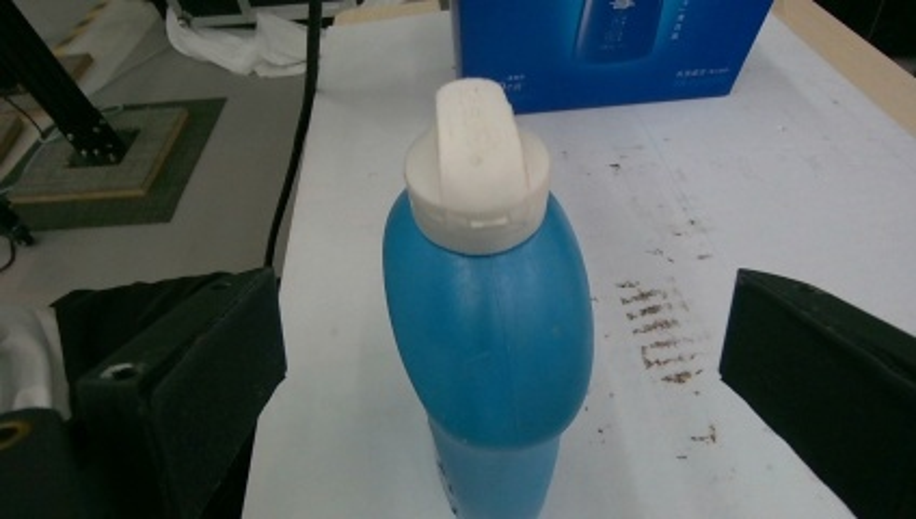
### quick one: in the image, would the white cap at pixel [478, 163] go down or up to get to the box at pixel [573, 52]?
up

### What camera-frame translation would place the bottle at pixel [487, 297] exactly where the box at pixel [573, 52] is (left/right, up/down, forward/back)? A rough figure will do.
right 9 cm / up 18 cm / forward 28 cm

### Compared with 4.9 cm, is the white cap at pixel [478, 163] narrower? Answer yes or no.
yes

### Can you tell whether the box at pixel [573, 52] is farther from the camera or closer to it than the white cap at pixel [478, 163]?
farther

